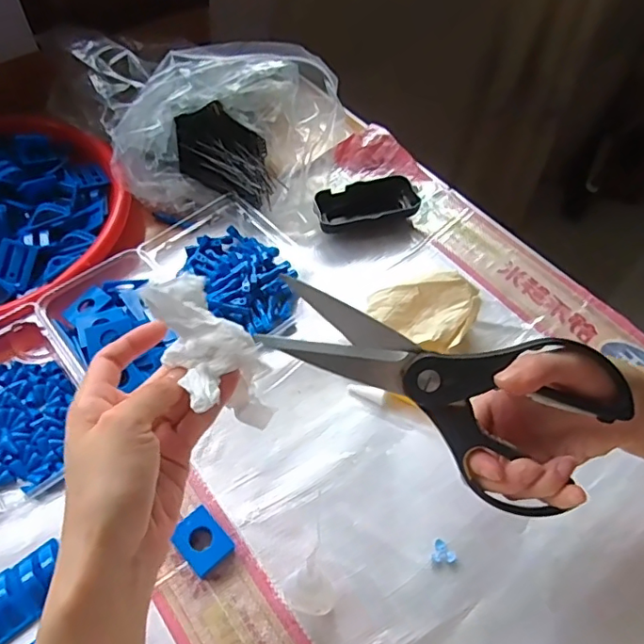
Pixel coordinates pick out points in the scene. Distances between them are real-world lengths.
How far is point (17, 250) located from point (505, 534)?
0.50 metres

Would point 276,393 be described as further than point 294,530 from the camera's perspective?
Yes

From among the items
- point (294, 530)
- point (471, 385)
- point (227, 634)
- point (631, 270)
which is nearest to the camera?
point (471, 385)

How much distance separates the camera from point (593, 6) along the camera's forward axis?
1.21 meters

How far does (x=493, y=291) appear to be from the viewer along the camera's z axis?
1.772ft

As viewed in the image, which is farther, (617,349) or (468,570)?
(617,349)

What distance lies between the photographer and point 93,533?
24.7cm

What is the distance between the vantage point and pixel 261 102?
61.8 centimetres

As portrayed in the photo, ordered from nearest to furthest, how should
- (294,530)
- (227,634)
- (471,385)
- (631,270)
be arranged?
(471,385) → (227,634) → (294,530) → (631,270)

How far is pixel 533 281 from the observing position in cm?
54.6

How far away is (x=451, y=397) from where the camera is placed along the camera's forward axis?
1.075 feet

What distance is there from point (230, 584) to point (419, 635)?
0.450ft

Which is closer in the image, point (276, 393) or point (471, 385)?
point (471, 385)

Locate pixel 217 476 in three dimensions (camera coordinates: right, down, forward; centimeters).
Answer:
(-8.5, 12.5, 42.9)

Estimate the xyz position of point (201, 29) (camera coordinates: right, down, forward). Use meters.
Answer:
(-0.172, -0.413, 0.781)

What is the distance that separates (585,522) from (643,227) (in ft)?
5.51

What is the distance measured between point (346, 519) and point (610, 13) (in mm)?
1366

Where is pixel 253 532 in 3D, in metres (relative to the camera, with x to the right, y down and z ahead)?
(-0.052, 0.160, 0.403)

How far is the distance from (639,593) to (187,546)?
0.32 meters

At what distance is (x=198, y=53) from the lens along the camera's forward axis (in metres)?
0.59

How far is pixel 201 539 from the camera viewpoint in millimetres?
397

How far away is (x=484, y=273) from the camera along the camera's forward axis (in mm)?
553

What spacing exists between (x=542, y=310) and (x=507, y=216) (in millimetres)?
1144
